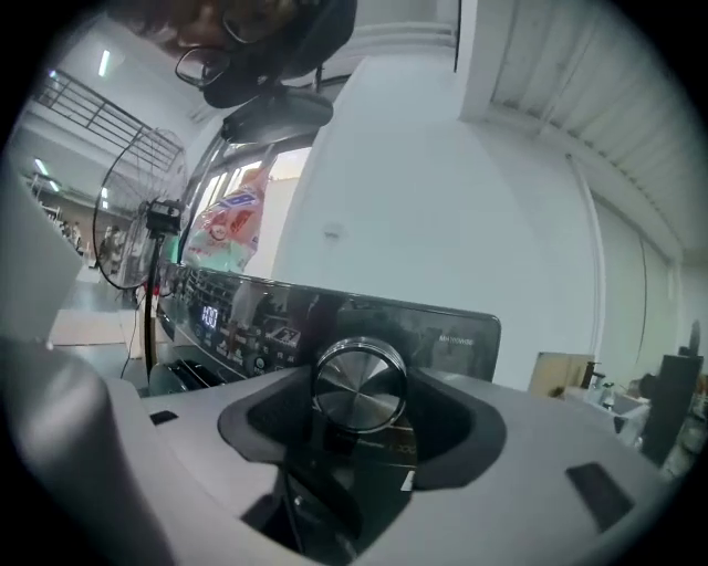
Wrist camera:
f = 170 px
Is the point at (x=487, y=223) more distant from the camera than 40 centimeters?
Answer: yes
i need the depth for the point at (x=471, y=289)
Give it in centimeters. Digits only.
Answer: 79.3
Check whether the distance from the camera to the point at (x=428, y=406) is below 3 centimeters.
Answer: no
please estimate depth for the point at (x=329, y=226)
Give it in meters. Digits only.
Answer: 1.033
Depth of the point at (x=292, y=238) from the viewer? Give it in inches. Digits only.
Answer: 42.7
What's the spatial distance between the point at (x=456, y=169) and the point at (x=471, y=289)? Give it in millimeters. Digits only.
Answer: 787
